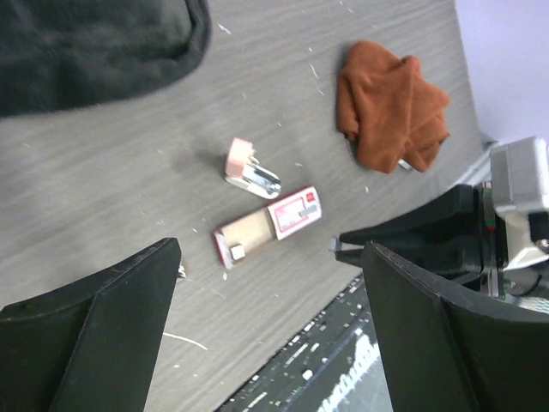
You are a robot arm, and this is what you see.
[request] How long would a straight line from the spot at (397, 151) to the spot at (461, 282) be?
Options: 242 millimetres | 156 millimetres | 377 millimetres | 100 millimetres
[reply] 242 millimetres
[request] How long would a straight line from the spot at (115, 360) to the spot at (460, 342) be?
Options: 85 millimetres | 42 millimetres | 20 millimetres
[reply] 85 millimetres
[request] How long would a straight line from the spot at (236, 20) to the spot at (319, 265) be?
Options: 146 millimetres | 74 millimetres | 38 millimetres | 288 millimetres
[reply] 288 millimetres
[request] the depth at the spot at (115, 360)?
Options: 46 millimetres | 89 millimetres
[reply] 89 millimetres
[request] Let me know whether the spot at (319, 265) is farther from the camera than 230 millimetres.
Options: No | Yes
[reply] Yes
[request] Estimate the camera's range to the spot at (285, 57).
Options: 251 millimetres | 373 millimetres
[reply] 373 millimetres
